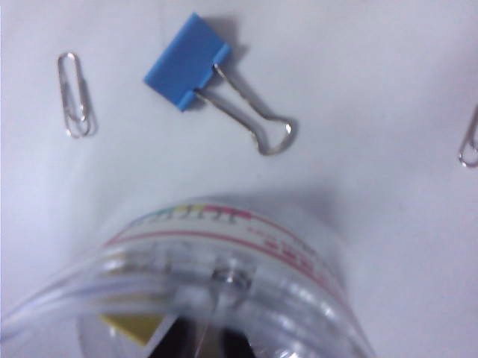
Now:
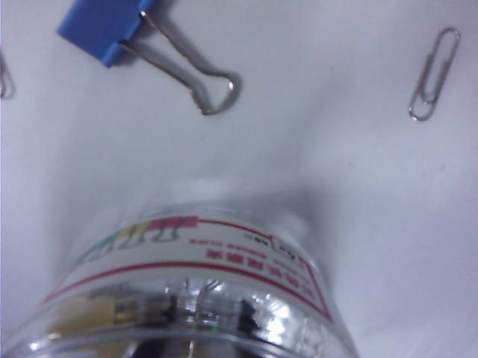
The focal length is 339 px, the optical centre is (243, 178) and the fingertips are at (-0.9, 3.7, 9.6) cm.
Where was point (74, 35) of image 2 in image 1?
[157, 83]
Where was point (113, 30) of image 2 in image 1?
[189, 80]
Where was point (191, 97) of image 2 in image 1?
[252, 139]
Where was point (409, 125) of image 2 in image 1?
[458, 171]
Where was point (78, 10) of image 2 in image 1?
[163, 63]
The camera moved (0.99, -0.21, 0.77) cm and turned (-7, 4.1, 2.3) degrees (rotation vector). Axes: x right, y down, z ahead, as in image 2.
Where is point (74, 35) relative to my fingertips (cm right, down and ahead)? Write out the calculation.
Match in image 1: (157, 83)
Lens distortion: small
Without the rotation = (157, 83) rotated by (7, -4.1, -2.3) degrees = (121, 38)
Disparity in x = 121 - 74 = 47 px
Pixels from centre = 121 - 243 = -122 px
Depth = (focal length * move right - pixels from centre * move ahead) / disparity = (339 * 0.99 - (-122) * 0.77) / 47 = (335.61 - (-93.94)) / 47 = 429.55 / 47 = 9.1 cm
Right of the camera = (x - centre x) * depth / focal length = (74 - 243) * 9.1 / 339 = -4.5 cm
Down from the camera = (y - centre y) * depth / focal length = (35 - 178) * 9.1 / 339 = -3.8 cm
From the fingertips = (right, down, depth) - fingertips = (-4.5, -3.8, 9.1) - (-0.9, 3.7, 9.6) = (-3.6, -7.5, -0.5) cm
Would closing now pinch that exact spot? no
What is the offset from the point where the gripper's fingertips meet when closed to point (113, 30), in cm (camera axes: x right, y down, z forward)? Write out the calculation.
Match in image 1: (189, 80)
Lens distortion: small
Without the rotation = (189, 80) rotated by (7, -4.1, -2.3) degrees = (156, 34)
Disparity in x = 156 - 113 = 43 px
Pixels from centre = 156 - 243 = -87 px
Depth = (focal length * move right - pixels from centre * move ahead) / disparity = (339 * 0.99 - (-87) * 0.77) / 43 = (335.61 - (-66.99)) / 43 = 402.6 / 43 = 9.4 cm
Right of the camera = (x - centre x) * depth / focal length = (113 - 243) * 9.4 / 339 = -3.6 cm
Down from the camera = (y - centre y) * depth / focal length = (30 - 178) * 9.4 / 339 = -4.1 cm
From the fingertips = (right, down, depth) - fingertips = (-3.6, -4.1, 9.4) - (-0.9, 3.7, 9.6) = (-2.7, -7.8, -0.2) cm
Would closing now pinch that exact spot? no
